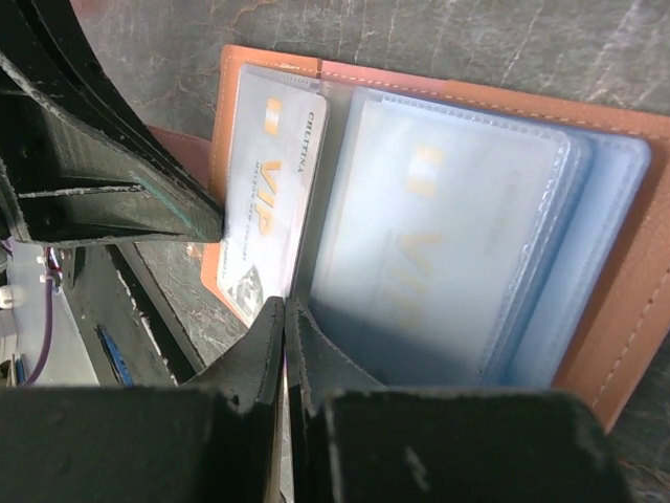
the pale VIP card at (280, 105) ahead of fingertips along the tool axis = 5 cm
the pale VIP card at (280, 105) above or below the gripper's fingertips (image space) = above
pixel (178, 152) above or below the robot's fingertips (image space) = above
